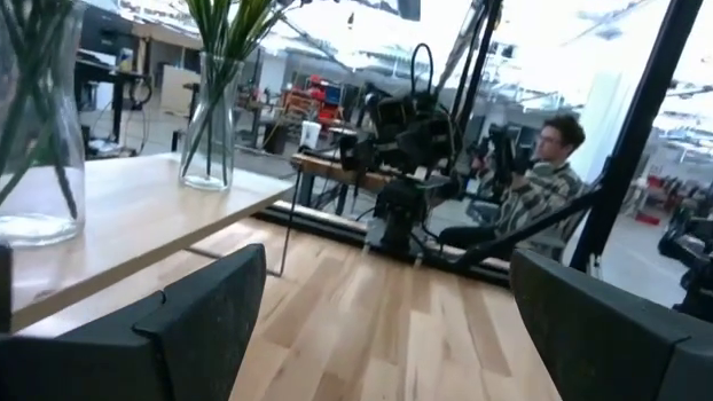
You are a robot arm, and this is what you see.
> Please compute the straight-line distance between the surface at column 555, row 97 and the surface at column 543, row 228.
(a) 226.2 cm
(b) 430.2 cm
b
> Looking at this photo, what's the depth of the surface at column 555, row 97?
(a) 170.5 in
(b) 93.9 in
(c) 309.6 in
a
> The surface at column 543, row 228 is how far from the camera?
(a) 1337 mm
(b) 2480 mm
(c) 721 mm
c
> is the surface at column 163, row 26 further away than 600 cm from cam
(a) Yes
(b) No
b
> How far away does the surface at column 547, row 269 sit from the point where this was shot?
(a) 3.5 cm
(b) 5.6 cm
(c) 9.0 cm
c
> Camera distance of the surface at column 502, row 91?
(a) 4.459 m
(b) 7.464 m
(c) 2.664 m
a
